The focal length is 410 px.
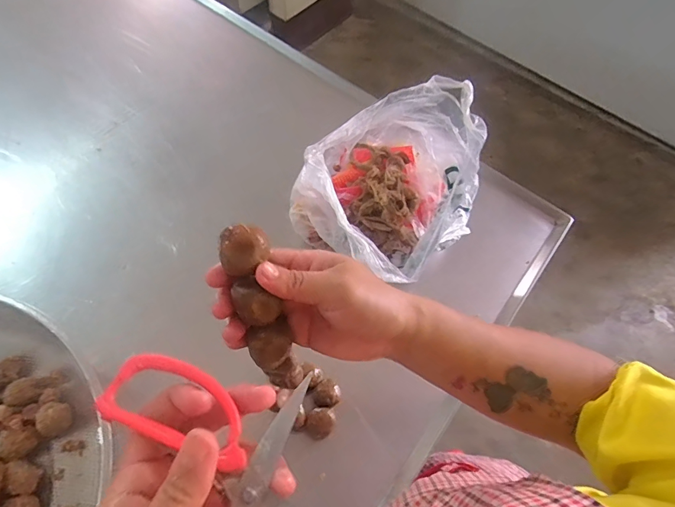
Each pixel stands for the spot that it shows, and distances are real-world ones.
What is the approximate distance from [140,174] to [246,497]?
0.589 meters

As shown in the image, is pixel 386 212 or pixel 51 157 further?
pixel 51 157

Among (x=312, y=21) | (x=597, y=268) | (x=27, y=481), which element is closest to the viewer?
(x=27, y=481)

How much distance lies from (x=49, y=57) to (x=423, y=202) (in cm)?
72.6

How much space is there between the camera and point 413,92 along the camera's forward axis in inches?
20.45

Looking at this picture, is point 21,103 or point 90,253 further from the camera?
point 21,103

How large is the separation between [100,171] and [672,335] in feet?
5.880

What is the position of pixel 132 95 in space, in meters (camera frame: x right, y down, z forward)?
(-0.363, -0.280, 0.729)

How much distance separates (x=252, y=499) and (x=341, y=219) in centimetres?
28.8

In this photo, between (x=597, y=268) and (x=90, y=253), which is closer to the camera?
(x=90, y=253)

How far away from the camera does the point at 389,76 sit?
1978mm

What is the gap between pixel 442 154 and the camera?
20.20 inches

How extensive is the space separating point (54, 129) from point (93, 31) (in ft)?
0.812

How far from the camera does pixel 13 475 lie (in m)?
0.420

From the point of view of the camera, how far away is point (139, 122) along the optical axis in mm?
706

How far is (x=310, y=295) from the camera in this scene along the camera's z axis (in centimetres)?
26.6

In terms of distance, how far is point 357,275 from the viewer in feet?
0.900

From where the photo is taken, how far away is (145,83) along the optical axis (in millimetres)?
748

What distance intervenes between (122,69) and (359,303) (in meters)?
0.737

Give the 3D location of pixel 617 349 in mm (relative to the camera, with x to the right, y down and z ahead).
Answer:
(980, 335, 1414)

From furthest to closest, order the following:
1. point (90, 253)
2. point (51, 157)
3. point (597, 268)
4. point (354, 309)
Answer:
point (597, 268) > point (51, 157) > point (90, 253) > point (354, 309)

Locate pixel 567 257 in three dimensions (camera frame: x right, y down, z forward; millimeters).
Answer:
(861, 17, 1511)

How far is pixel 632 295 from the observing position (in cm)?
148.1
